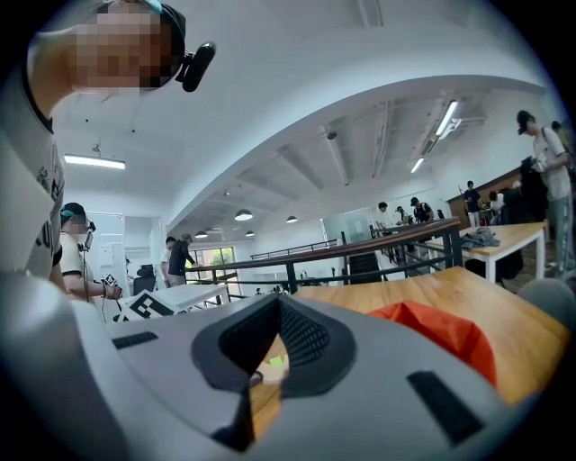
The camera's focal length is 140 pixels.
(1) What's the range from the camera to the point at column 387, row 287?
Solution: roughly 55.5 cm
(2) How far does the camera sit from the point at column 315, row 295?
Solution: roughly 72.3 cm
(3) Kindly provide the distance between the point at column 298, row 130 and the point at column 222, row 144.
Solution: roughly 110.1 cm
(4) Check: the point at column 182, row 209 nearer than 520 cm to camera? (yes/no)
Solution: yes
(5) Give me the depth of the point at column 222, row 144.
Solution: roughly 161.4 cm
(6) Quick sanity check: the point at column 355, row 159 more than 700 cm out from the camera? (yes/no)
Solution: no
